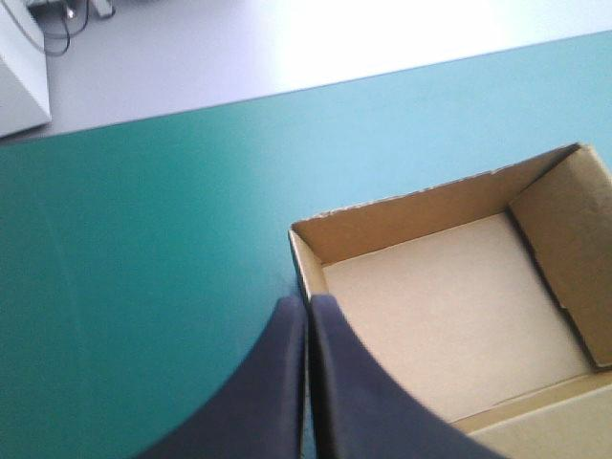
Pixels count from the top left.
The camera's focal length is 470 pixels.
(1) Tell me how far into the scene the box at (459, 306) sits, measured from the camera. Report lengths in mm. Tell me briefly.
Solution: It's 476 millimeters away.
(2) what depth is the point at (535, 49) at
Report lengths in mm. Tell me briefly.
Solution: Estimated at 621 millimeters.
(3) How far away does the point at (388, 238) sit from the point where this was shot, in mm? Tell me briefly.
Solution: Roughly 482 millimeters.
(4) Please tell me the depth of the point at (175, 186) as seen from the camera. Report lengths in mm. Tell me briefly.
Solution: Depth: 574 millimeters.
(5) Give me the range from the camera to the point at (374, 318). Report lengths in mm. Tell me briefly.
Solution: It's roughly 474 millimeters from the lens.
